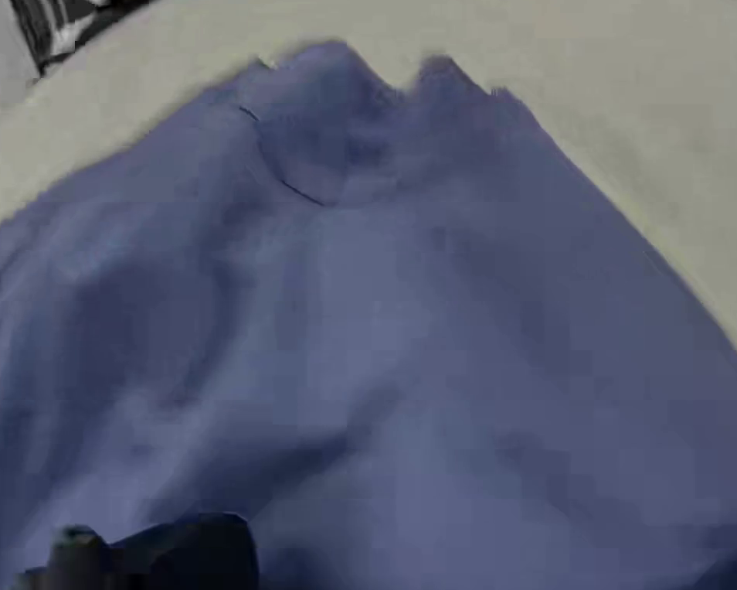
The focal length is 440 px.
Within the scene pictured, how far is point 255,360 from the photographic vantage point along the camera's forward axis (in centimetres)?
13.2

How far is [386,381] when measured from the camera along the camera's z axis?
120 mm

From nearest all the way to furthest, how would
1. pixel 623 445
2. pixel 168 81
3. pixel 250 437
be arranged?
pixel 623 445, pixel 250 437, pixel 168 81

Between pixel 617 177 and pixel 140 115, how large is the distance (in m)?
0.276

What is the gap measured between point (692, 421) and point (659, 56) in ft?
0.882

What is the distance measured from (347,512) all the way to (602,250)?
0.375 feet

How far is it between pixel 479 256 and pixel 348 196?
6.7cm

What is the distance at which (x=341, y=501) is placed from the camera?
0.108 metres

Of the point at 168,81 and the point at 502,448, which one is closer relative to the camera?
the point at 502,448

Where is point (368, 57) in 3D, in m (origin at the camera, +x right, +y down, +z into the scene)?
(-0.007, -0.143, 0.247)

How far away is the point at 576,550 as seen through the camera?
85 millimetres

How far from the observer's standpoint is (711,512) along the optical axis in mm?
79

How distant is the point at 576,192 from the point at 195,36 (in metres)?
0.348

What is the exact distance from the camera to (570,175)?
0.506 feet

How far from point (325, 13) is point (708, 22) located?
0.369m

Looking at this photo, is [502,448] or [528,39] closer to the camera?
[502,448]

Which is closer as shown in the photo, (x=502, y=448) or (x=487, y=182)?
(x=502, y=448)

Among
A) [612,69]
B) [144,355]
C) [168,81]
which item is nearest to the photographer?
[144,355]

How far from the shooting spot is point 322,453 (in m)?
0.114

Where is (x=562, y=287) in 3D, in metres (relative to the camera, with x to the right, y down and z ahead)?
(0.058, -0.002, 0.124)

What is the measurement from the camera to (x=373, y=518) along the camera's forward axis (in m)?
0.103

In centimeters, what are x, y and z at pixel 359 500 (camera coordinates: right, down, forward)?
(-0.5, 5.2, 10.6)

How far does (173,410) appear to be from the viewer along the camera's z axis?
12.8 cm
